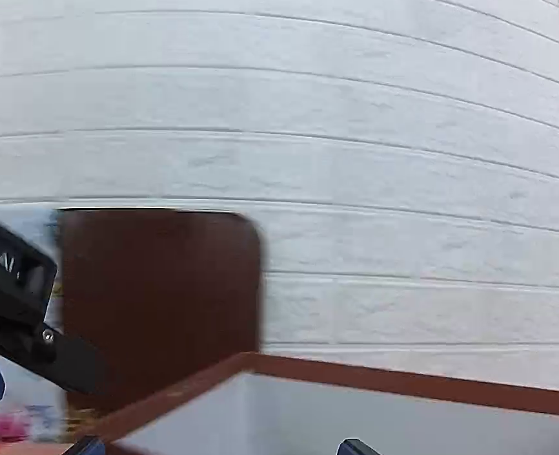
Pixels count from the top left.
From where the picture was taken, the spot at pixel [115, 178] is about forty-six centimetres away.
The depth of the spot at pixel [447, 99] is fifty-five centimetres.
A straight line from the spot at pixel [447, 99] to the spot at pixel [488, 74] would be nine centimetres long.
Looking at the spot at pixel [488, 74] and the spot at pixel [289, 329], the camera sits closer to the spot at pixel [289, 329].
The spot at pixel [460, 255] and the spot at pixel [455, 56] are twenty-five centimetres apart.
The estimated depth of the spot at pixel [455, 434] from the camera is twenty-nine centimetres.
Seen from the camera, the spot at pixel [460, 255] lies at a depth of fifty-three centimetres.
